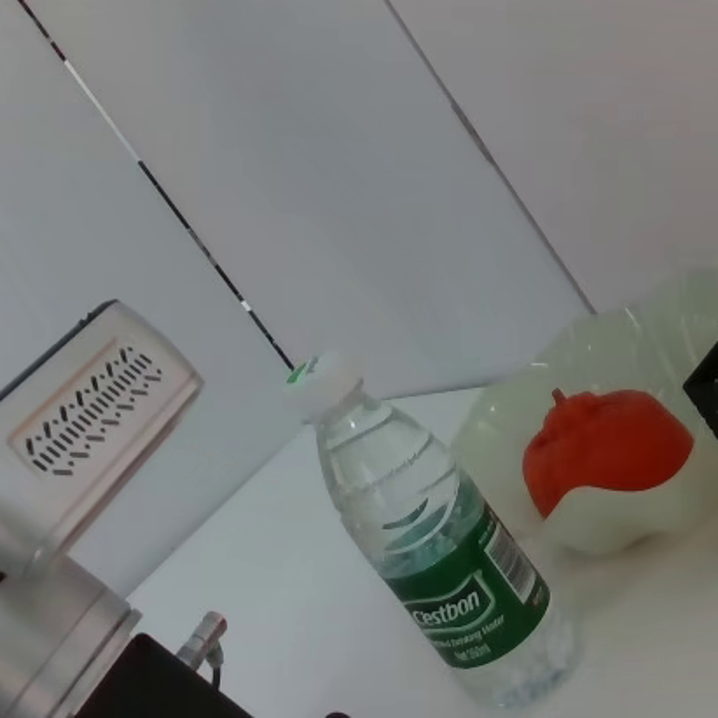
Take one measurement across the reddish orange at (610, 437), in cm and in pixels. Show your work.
Actual size ≈ 8.1 cm
Opposite edges: (522, 462), (677, 419)
Size in the image = √((677 - 522)² + (462 - 419)²) = 161 px
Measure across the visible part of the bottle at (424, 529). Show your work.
Actual size ≈ 5.8 cm
Opposite edges: (373, 567), (479, 490)
Size in the image = √((479 - 373)² + (567 - 490)²) = 131 px
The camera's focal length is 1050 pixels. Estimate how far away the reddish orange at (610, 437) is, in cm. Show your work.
Depth = focal length × actual size / size in the image = 1050 × 8.1 / 161 = 52.8 cm
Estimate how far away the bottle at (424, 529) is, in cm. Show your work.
Depth = focal length × actual size / size in the image = 1050 × 5.8 / 131 = 46.5 cm
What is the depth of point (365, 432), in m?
0.460
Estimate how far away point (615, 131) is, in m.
0.601
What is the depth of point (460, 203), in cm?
73.1
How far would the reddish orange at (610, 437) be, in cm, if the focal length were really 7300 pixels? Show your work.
Depth = focal length × actual size / size in the image = 7300 × 8.1 / 161 = 367.3 cm
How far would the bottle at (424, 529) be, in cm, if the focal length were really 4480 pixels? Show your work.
Depth = focal length × actual size / size in the image = 4480 × 5.8 / 131 = 198.4 cm
